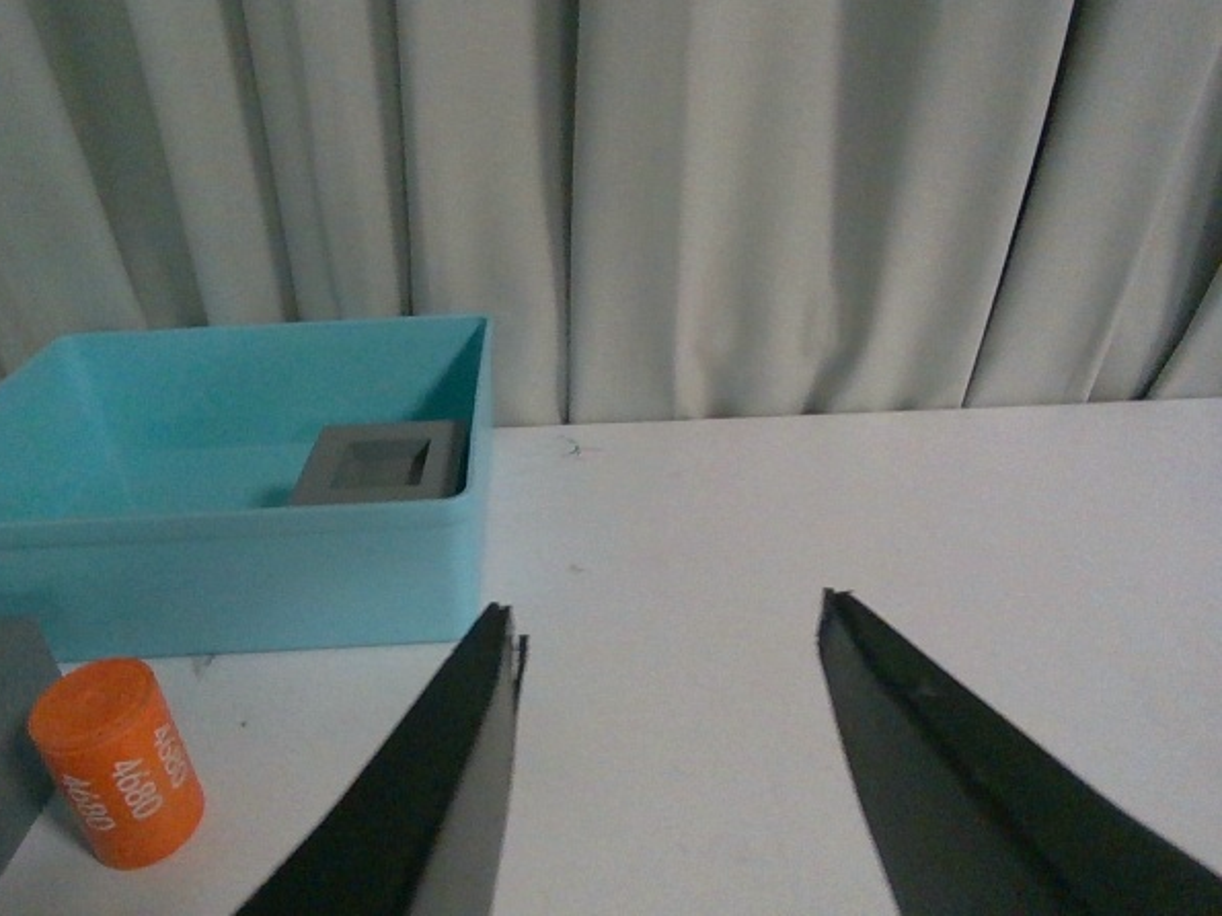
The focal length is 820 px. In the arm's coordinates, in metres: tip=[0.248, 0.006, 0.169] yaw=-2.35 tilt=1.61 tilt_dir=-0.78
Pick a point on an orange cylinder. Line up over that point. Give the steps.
Orange cylinder: pixel (101, 726)
Going straight down, the gripper lands: below the image
Offset right in the image ≈ -0.191 m
Offset up in the image ≈ 0.145 m
Image right, in the arm's axes = (cos(yaw), sin(yaw)) = (cos(-2.35), sin(-2.35)) = (-0.703, -0.711)
Image up, in the arm's axes = (-sin(yaw), cos(yaw)) = (0.711, -0.703)
Move = offset right * image right + offset up * image up = -0.191 * (-0.703, -0.711) + 0.145 * (0.711, -0.703) = (0.237, 0.034) m
New position = tip + move = (0.248, 0.006) + (0.237, 0.034) = (0.485, 0.040) m
Distance to move = sqrt(0.237^2 + 0.034^2) = 0.239 m
Already lined up (within 0.02 m)? 0.239 >= 0.02, so no
